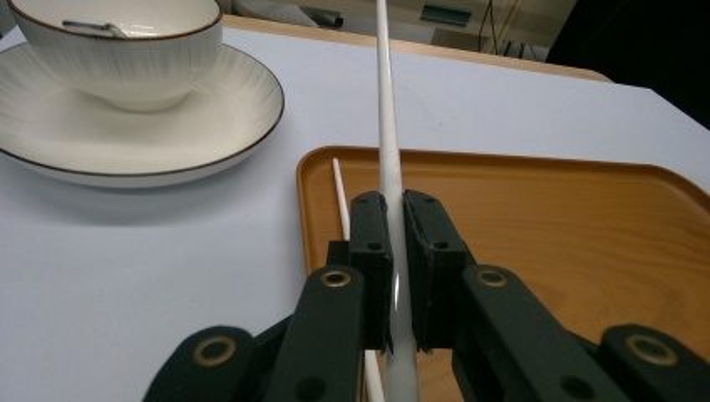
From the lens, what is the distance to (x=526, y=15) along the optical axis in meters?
1.44

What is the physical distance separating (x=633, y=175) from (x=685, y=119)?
0.26 meters

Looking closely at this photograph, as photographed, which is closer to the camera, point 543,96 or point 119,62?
point 119,62

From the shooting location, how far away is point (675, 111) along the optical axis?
1.707 ft

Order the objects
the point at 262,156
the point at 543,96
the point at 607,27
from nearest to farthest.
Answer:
the point at 262,156 → the point at 543,96 → the point at 607,27

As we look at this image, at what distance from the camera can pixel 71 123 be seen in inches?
9.11

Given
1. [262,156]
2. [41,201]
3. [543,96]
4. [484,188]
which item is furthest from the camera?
[543,96]

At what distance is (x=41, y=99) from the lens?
0.781 feet

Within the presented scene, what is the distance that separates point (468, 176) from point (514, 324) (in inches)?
9.63

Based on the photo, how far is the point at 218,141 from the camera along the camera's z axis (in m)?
0.25

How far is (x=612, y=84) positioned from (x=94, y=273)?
0.67 m

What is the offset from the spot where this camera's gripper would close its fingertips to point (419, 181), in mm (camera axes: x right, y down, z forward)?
(39, -22, 160)

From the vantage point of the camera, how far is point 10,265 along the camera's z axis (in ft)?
0.55

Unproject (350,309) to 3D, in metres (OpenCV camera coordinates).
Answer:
(-0.001, 0.018, 0.062)

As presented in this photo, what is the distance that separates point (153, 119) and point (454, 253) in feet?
0.81

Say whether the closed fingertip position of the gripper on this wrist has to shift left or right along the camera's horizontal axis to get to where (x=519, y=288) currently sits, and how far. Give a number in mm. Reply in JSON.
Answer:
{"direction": "right", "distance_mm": 21}

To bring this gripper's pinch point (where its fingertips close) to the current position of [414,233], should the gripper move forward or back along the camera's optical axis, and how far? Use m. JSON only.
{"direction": "back", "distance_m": 0.027}

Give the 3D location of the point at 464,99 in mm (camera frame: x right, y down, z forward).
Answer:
(119, -111, 395)

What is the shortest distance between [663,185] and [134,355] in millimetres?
451

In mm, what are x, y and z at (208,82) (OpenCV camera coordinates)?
(-115, -93, 284)

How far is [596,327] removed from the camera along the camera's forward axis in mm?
212

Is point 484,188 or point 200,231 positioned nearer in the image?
point 200,231

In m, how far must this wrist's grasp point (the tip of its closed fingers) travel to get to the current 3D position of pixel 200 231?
0.13

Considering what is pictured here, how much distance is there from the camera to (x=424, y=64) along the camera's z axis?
1.448ft

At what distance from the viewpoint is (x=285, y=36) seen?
16.25 inches

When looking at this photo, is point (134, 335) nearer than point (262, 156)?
Yes

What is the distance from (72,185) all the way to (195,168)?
79mm
